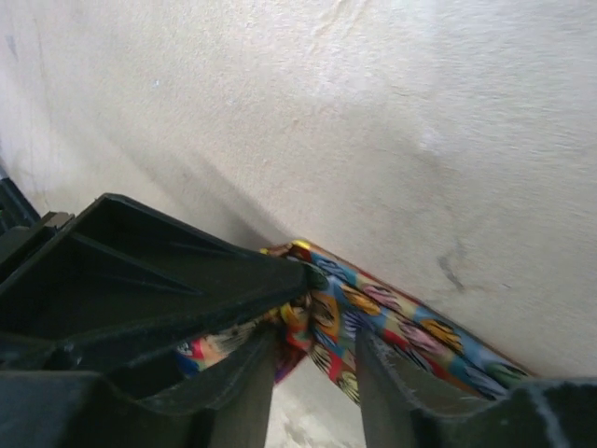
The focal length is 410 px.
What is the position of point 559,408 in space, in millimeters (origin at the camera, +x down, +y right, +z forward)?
(15, 21, 31)

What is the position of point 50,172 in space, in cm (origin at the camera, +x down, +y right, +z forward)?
(-4.4, -20.9, 35.2)

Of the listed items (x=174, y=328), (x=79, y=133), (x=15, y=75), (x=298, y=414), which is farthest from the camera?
(x=15, y=75)

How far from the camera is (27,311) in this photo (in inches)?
4.99

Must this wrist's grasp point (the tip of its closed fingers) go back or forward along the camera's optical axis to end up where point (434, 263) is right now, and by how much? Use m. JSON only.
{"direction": "back", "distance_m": 0.024}

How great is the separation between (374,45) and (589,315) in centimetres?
8.9

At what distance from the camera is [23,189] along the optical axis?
43.5 centimetres

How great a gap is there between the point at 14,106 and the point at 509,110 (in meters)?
0.40

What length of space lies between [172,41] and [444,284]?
0.14 meters

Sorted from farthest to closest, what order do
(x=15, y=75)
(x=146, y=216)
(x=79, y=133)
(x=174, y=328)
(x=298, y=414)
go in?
(x=15, y=75) > (x=79, y=133) > (x=298, y=414) > (x=146, y=216) > (x=174, y=328)

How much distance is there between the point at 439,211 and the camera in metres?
0.11

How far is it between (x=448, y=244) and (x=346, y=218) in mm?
37

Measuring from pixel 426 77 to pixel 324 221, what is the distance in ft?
0.21

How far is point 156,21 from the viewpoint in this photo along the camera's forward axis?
175 mm

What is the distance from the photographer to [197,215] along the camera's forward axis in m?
0.21

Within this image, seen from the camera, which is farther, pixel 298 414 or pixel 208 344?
pixel 298 414

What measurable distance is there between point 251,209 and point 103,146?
13.8cm

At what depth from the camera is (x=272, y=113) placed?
14.7 cm

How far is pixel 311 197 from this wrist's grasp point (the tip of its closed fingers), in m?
0.05

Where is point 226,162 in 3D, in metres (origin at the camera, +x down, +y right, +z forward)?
(-0.026, -0.031, 0.177)

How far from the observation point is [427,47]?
100 mm

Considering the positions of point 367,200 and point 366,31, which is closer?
point 366,31

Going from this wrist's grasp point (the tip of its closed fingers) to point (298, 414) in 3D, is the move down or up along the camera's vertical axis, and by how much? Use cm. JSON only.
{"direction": "down", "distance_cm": 6.3}

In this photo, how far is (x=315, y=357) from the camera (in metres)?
0.18

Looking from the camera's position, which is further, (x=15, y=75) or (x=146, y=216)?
(x=15, y=75)

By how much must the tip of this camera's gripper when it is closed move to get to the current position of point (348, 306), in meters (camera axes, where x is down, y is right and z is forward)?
(-0.007, 0.014, 0.005)

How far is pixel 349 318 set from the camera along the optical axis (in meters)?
0.15
